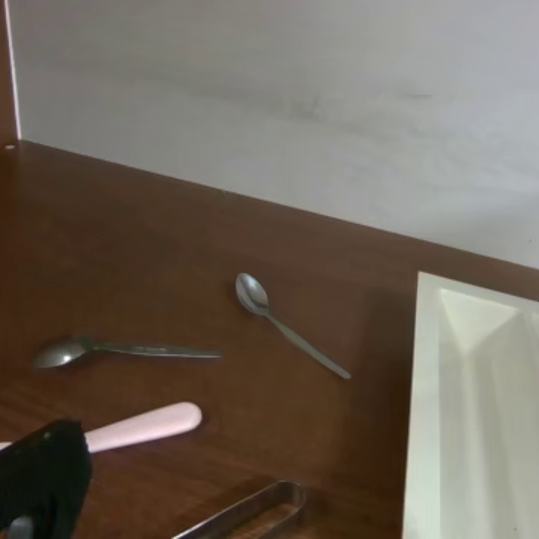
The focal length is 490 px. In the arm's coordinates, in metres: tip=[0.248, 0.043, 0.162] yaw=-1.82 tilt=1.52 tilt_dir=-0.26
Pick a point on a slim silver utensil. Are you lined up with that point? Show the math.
Slim silver utensil: at (252, 296)
Going straight down, the gripper lands: below the image
Offset right in the image ≈ -0.033 m
Offset up in the image ≈ 0.304 m
Image right, in the arm's axes = (cos(yaw), sin(yaw)) = (cos(-1.82), sin(-1.82)) = (-0.247, -0.969)
Image up, in the arm's axes = (-sin(yaw), cos(yaw)) = (0.969, -0.247)
Move = offset right · image right + offset up · image up = -0.033 · (-0.247, -0.969) + 0.304 · (0.969, -0.247) = (0.303, -0.043) m
Goal = tip + move = (0.248, 0.043) + (0.303, -0.043) = (0.551, 0.000) m
Distance to move = √(0.303² + (-0.043)²) = 0.306 m
Lined up (within 0.02 m)? 0.306 ≥ 0.02, so no
